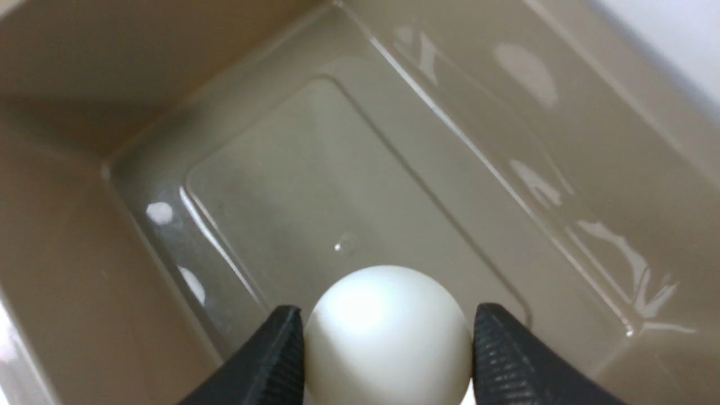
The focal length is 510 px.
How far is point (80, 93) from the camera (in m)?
0.247
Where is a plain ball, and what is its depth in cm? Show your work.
Location: (388, 341)
Opposite edges: (305, 335), (470, 335)
Size in the image = 470 - 305 = 165 px
Real size: about 3.6 cm
Depth = focal length * real size / size in the image = 510 * 3.6 / 165 = 11.1 cm
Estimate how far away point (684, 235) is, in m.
0.182
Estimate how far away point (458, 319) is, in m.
0.111
